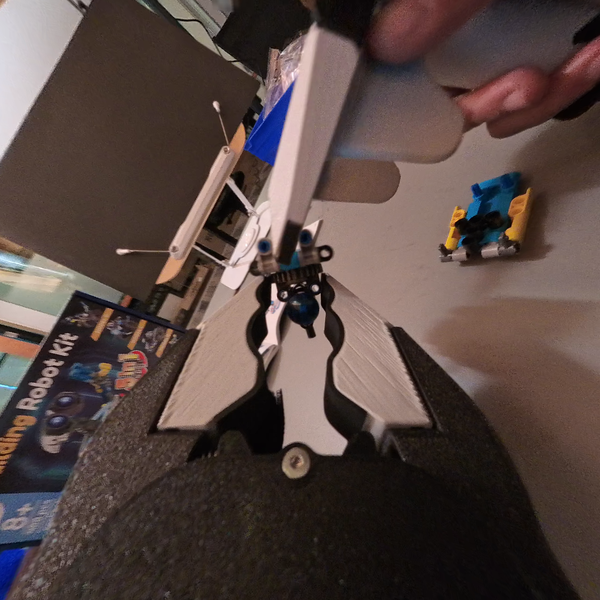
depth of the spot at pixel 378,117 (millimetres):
83
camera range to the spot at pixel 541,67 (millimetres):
97
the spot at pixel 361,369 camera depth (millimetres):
77
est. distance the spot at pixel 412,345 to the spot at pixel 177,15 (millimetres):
5732
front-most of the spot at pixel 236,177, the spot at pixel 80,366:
spot at pixel 80,366
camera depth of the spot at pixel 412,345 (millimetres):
86
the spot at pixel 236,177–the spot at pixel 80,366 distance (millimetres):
2336
